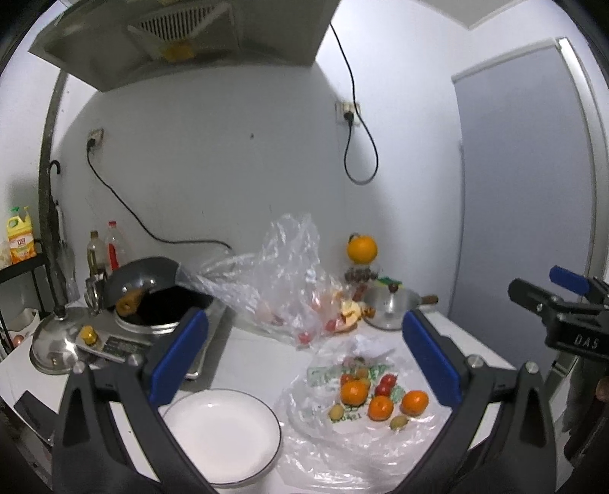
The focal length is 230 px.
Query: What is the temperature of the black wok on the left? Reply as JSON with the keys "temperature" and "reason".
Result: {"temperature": null, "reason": "The photo can't show how hot the wok is."}
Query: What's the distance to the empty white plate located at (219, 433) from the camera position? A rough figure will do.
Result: The empty white plate located at (219, 433) sits about 24 cm away.
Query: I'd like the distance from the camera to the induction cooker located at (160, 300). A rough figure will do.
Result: It's 45 cm away.
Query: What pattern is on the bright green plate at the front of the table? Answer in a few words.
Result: The plate is plain white, not green.
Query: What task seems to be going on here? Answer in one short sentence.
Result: The gripper seems about to pick up fruit or vegetables from the plastic bag, perhaps to put them on the plate.
